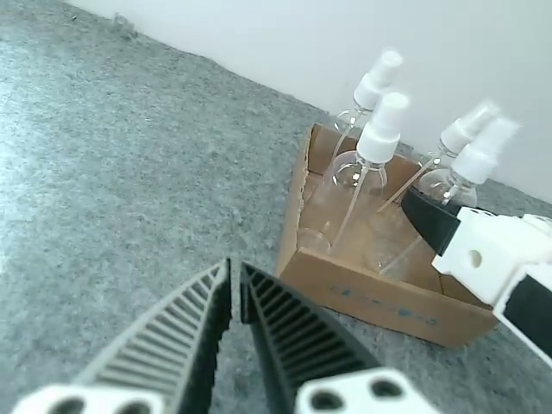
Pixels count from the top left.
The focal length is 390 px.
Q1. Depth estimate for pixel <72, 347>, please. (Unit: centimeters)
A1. about 22.5 centimeters

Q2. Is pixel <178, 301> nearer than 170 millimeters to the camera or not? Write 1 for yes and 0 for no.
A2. 1

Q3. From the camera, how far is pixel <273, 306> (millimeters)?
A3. about 107 millimeters

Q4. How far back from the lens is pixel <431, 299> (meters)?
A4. about 0.263 meters

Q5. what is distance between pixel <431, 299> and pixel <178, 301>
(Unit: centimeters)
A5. about 20.8 centimeters

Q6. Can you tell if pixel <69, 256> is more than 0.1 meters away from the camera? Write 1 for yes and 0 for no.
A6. 1

